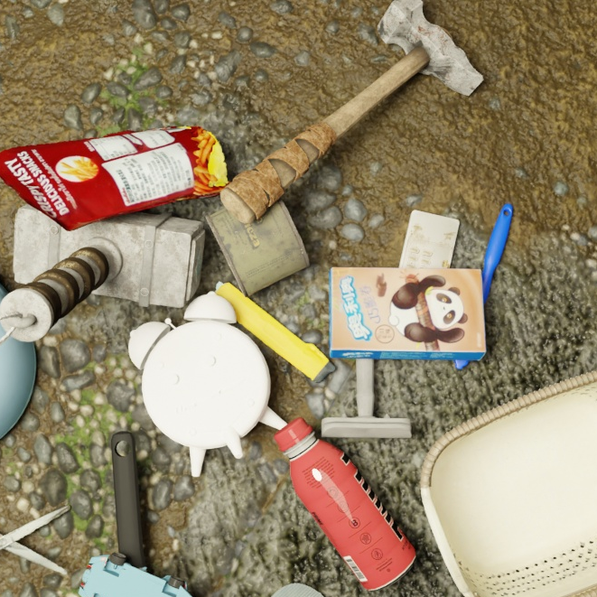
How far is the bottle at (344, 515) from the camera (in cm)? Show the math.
Opposite edges: (285, 424), (396, 578)
True span across the line of sight ~ 18.4 cm
Apparent span = sqrt((396 - 285)**2 + (578 - 424)**2) = 190 px
Focal length ~ 830 px
Depth = focal length * true span / apparent span = 830 * 18.4 / 190 = 80.4 cm
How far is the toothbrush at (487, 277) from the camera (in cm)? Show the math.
Opposite edges: (508, 203), (460, 369)
True span across the line of sight ~ 17.9 cm
Apparent span = sqrt((508 - 460)**2 + (369 - 203)**2) = 173 px
Depth = focal length * true span / apparent span = 830 * 17.9 / 173 = 85.9 cm
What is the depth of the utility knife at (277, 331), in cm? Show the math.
Opposite edges: (215, 286), (328, 374)
True span across the line of sight ~ 14.7 cm
Apparent span = sqrt((328 - 215)**2 + (374 - 286)**2) = 143 px
Depth = focal length * true span / apparent span = 830 * 14.7 / 143 = 85.3 cm
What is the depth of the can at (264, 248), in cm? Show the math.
Opposite edges: (223, 208), (261, 290)
True span across the line of sight ~ 9.0 cm
Apparent span = sqrt((261 - 223)**2 + (290 - 208)**2) = 90 px
Depth = focal length * true span / apparent span = 830 * 9.0 / 90 = 83.0 cm
